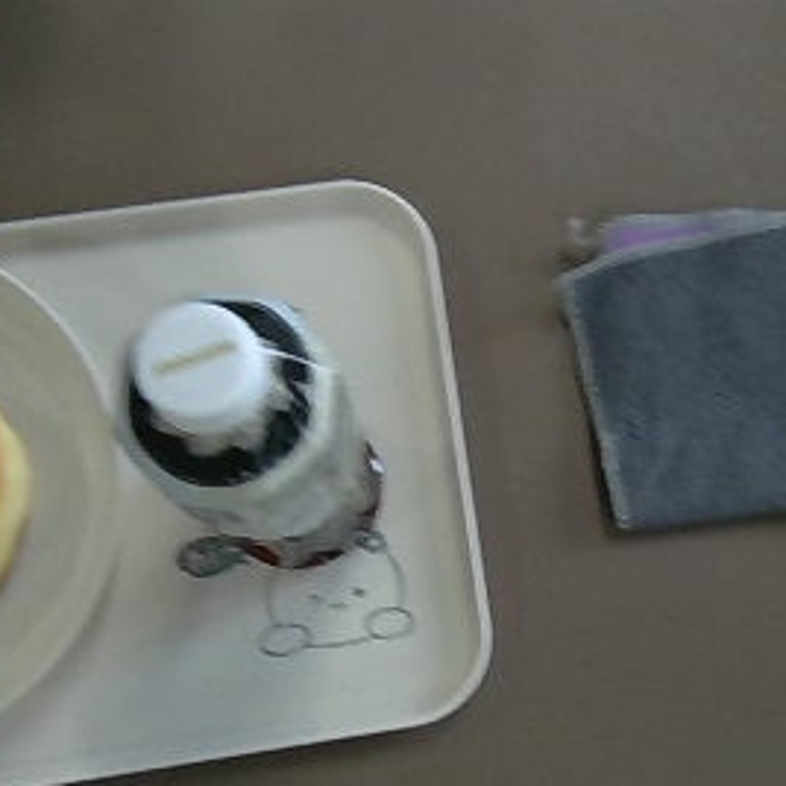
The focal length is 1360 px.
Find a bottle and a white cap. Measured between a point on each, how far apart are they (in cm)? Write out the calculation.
Bottle: at (239, 426), depth ~ 38.0 cm
White cap: at (200, 362), depth ~ 37.3 cm
Offset across the image ~ 1.9 cm
Depth offset = 38.0 - 37.3 = 0.7 cm
Distance = sqrt(offset across the image**2 + depth offset**2) = sqrt(1.9**2 + 0.7**2) = 2.0 cm
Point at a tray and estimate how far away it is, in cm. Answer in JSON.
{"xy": [244, 661], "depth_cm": 53.4}
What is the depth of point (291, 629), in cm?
53.6
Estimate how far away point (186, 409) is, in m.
0.373
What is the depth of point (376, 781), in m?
0.534
